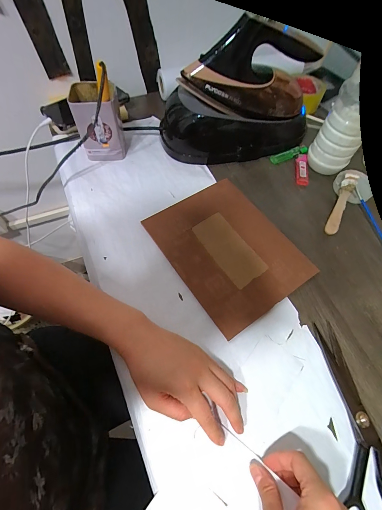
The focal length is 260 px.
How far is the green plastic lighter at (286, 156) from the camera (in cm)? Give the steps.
Opposite edges: (270, 161), (307, 148)
Actual span across the view ≈ 8.1 cm
Span in pixels = sqrt((307 - 270)^2 + (161 - 148)^2) = 39 px
Distance from the camera = focal length * actual span / span in pixels = 260 * 8.1 / 39 = 54.0 cm
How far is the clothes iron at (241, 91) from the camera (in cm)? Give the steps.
Opposite edges: (160, 122), (306, 122)
Actual span across the view ≈ 26.4 cm
Span in pixels = 306 - 160 = 146 px
Distance from the camera = focal length * actual span / span in pixels = 260 * 26.4 / 146 = 47.0 cm
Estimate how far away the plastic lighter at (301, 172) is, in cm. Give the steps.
Opposite edges: (300, 154), (302, 186)
Actual span across the view ≈ 6.3 cm
Span in pixels = sqrt((302 - 300)^2 + (186 - 154)^2) = 32 px
Distance from the camera = focal length * actual span / span in pixels = 260 * 6.3 / 32 = 51.2 cm
